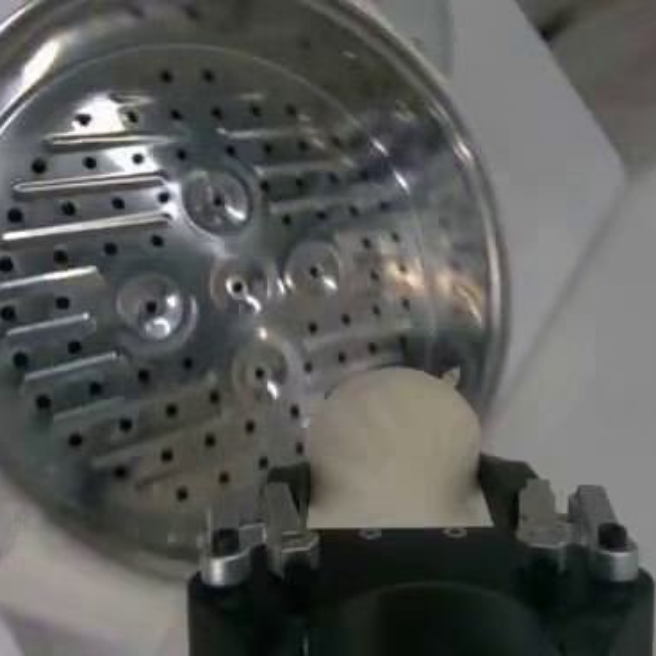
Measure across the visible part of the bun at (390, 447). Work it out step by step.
True span ≈ 6.6 cm
Edge pixels: (309, 447), (480, 447)
Span in the image = 480 − 309 = 171 px
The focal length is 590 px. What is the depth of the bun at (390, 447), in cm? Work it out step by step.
Depth = focal length × true span ÷ span in the image = 590 × 6.6 ÷ 171 = 22.8 cm
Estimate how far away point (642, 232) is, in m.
0.689
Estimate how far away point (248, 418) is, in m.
0.342
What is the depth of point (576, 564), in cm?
15.1
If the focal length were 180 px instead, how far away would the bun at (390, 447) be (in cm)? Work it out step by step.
Depth = focal length × true span ÷ span in the image = 180 × 6.6 ÷ 171 = 6.9 cm
